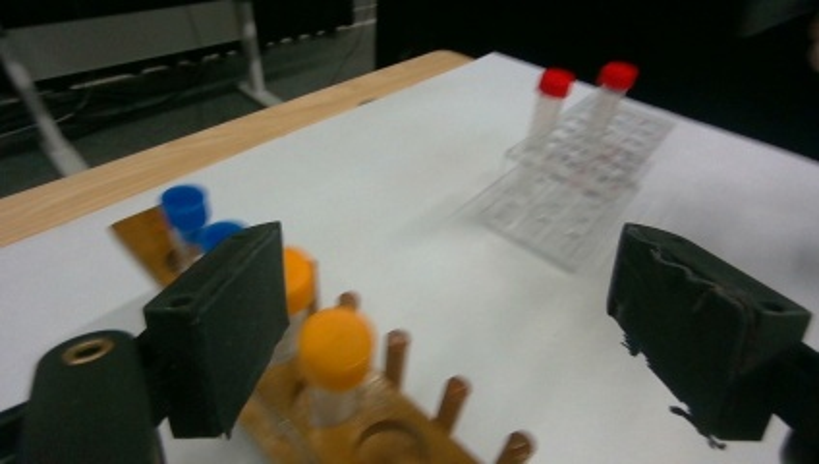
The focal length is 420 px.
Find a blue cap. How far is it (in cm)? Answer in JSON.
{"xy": [186, 211], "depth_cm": 15.3}
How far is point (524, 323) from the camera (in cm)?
27.8
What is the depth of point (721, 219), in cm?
38.0
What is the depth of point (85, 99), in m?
1.655
